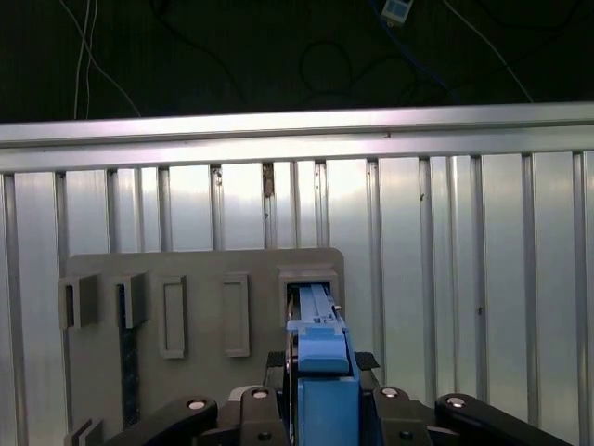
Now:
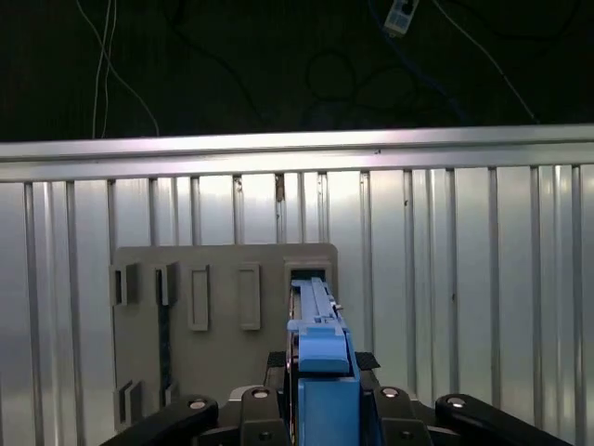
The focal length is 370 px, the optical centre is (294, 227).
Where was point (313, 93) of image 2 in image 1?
[307, 86]
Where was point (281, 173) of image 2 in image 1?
[270, 162]
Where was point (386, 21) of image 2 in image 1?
[384, 10]
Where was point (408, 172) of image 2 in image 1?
[425, 160]
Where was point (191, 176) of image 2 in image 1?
[159, 166]
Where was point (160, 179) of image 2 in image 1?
[120, 171]
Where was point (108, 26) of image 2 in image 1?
[88, 16]
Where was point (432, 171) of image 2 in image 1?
[454, 158]
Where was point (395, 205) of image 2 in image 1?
[409, 200]
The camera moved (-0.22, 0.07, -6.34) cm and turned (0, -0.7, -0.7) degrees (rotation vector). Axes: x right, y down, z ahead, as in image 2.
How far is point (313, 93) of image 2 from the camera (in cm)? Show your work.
In image 1: (307, 86)
Lens distortion: small
With the camera's turn undone = (307, 86) rotated by (0, 0.7, 0.7) degrees = (313, 86)
Parallax in y = 86 - 93 = -7 px, too small to triangulate
Depth ≈ 116.2 cm
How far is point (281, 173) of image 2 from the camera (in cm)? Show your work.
In image 1: (270, 162)
Lens distortion: small
With the camera's turn undone = (270, 162) rotated by (0, 0.7, 0.7) degrees = (275, 162)
Parallax in y = 162 - 173 = -11 px
Pixels from centre = 162 - 227 = -65 px
Depth = (focal length × move down - pixels from centre × move ahead) / parallax = (370 × 0.07 - (-65) × (-6.34)) / (-11) = (25.9 - 412.1) / (-11) = -386.2 / (-11) = 35.1 cm
